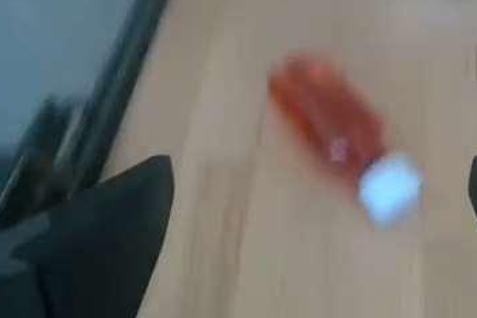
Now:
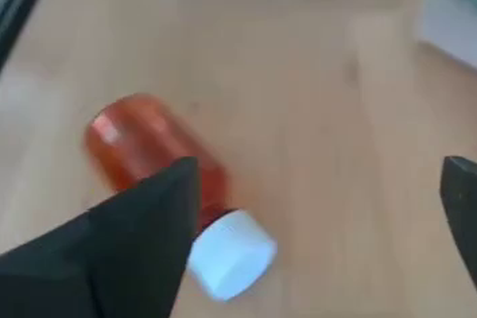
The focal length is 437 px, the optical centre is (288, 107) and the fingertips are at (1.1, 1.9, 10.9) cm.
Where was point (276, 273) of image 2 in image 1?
[417, 207]
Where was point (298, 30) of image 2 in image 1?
[432, 19]
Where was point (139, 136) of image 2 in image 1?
[318, 94]
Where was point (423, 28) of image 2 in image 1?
out of view
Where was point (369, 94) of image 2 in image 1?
out of view
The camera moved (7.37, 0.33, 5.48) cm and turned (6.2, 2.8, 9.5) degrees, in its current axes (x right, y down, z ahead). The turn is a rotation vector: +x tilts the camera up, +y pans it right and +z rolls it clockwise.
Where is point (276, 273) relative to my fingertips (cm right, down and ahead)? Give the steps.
In image 1: (417, 207)
Lens distortion: small
With the camera's turn undone = (417, 207) rotated by (-6.2, -2.8, -9.5) degrees = (416, 235)
Disparity in x = 416 - 276 = 140 px
Pixels from centre = 416 - 288 = 128 px
Depth = (focal length * move right - pixels from centre * move ahead) / disparity = (437 * 7.37 - 128 * 5.48) / 140 = (3220.69 - 701.44) / 140 = 2519.25 / 140 = 18.0 cm
Right of the camera = (x - centre x) * depth / focal length = (276 - 288) * 18.0 / 437 = -0.5 cm
Down from the camera = (y - centre y) * depth / focal length = (273 - 107) * 18.0 / 437 = 6.8 cm
Offset = (right, down, depth) - fingertips = (-0.5, 6.8, 18.0) - (1.1, 1.9, 10.9) = (-1.6, 4.9, 7.1) cm
Would closing now pinch that exact spot? no
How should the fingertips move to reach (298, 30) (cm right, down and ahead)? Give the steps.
In image 1: (432, 19)
Lens distortion: small
With the camera's turn undone = (432, 19) rotated by (-6.2, -2.8, -9.5) degrees = (394, 48)
Disparity in x = 394 - 298 = 96 px
Pixels from centre = 394 - 288 = 106 px
Depth = (focal length * move right - pixels from centre * move ahead) / disparity = (437 * 7.37 - 106 * 5.48) / 96 = (3220.69 - 580.88) / 96 = 2639.81 / 96 = 27.5 cm
Right of the camera = (x - centre x) * depth / focal length = (298 - 288) * 27.5 / 437 = 0.6 cm
Down from the camera = (y - centre y) * depth / focal length = (30 - 107) * 27.5 / 437 = -4.8 cm
Offset = (right, down, depth) - fingertips = (0.6, -4.8, 27.5) - (1.1, 1.9, 10.9) = (-0.5, -6.7, 16.6) cm
Would closing now pinch that exact spot? no
